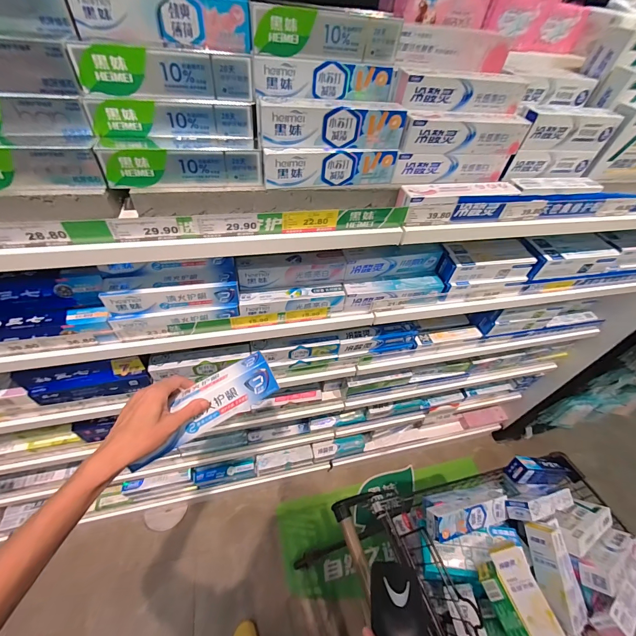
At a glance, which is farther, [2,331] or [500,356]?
[500,356]

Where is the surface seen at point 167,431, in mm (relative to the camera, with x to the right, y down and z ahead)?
(-196, 147, 402)

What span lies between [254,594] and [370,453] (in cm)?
67.5

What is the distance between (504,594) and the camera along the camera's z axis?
602mm

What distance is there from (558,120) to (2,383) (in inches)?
48.79

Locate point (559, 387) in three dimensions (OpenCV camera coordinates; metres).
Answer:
(0.972, 0.278, 1.246)

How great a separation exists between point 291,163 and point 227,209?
0.413 feet

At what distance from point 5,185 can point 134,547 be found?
4.548 ft

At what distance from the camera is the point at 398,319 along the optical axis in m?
0.764

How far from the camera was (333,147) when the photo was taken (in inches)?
19.26

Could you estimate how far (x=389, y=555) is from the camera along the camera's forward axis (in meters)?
1.257

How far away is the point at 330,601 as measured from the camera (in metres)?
1.140

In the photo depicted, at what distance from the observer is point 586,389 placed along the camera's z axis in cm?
117.5

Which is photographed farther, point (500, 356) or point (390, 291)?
point (500, 356)

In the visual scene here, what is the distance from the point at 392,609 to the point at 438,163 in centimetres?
67.5

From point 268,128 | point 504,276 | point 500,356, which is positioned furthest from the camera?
point 500,356

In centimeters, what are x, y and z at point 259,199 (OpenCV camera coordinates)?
(-9.6, -19.4, 50.7)

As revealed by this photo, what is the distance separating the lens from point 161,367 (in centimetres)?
71.2

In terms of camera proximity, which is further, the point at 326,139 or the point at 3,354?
the point at 3,354

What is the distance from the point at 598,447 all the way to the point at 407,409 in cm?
117.8

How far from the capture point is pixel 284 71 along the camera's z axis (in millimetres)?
470

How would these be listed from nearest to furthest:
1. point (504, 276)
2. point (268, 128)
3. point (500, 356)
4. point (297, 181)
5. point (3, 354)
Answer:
point (268, 128) < point (297, 181) < point (3, 354) < point (504, 276) < point (500, 356)

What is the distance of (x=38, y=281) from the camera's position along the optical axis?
1.815 ft
